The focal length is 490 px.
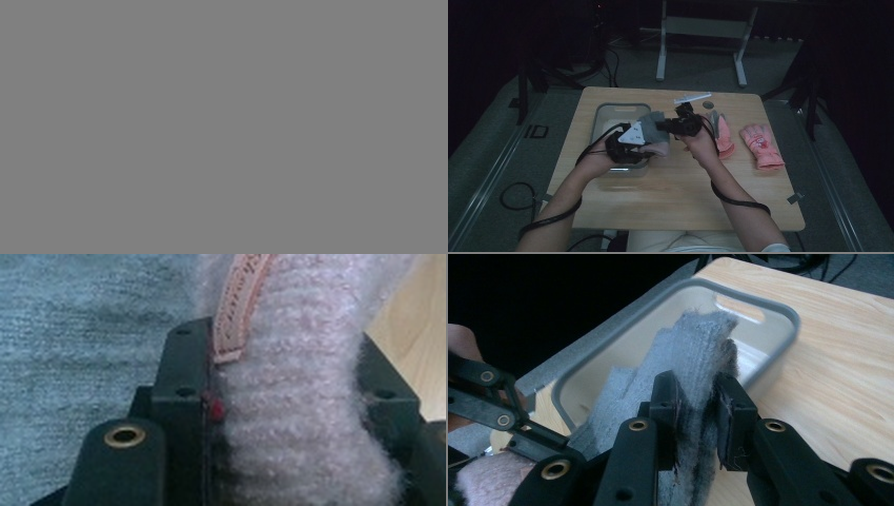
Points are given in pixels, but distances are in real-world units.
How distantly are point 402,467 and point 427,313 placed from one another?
0.748 ft

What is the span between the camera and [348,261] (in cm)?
9.1

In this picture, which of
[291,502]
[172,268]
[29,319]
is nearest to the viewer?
[291,502]

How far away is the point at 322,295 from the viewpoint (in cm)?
8.9

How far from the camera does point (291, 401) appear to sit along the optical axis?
8.4cm

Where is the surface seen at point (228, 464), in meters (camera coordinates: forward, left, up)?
(0.090, -0.001, -0.015)

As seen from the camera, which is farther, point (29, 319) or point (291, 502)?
point (29, 319)

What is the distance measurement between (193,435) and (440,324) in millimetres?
244

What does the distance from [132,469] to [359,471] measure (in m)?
0.036

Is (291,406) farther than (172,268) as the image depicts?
No

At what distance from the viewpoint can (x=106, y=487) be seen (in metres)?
0.063

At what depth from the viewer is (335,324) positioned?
0.280 ft

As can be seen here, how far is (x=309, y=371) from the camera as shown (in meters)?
0.084

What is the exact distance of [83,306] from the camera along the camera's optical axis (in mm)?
125

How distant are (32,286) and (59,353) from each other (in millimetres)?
19

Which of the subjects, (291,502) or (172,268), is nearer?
(291,502)

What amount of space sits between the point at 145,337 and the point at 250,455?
0.068 m

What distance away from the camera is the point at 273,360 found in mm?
89

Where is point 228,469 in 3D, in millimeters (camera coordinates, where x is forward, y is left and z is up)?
(89, -1, -16)

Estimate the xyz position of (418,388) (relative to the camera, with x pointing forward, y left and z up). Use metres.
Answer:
(0.266, -0.107, -0.005)

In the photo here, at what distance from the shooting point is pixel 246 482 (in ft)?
0.286

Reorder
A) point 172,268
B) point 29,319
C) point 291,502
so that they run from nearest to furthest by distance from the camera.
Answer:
point 291,502 < point 29,319 < point 172,268
